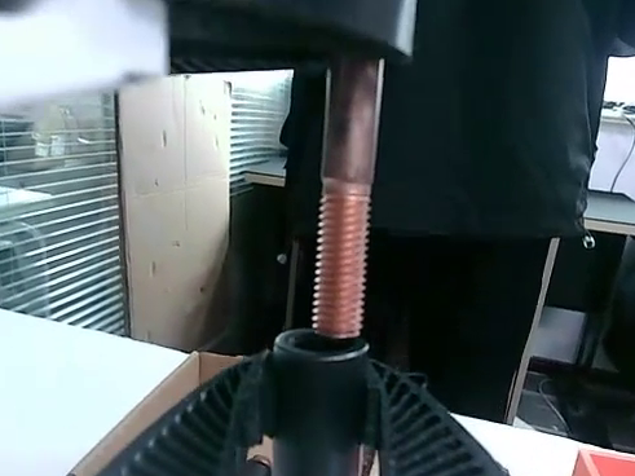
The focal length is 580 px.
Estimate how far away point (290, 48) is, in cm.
12.1
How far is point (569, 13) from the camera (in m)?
0.703
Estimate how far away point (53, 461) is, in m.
0.374
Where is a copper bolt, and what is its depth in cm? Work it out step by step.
Pixel: (353, 106)
Opposite edges: (335, 338), (357, 59)
Apparent size = √((357 − 335)² + (338 − 59)²) = 280 px
Real size ≈ 5.9 cm
Depth = focal length × real size ÷ apparent size = 580 × 5.9 ÷ 280 = 12.2 cm
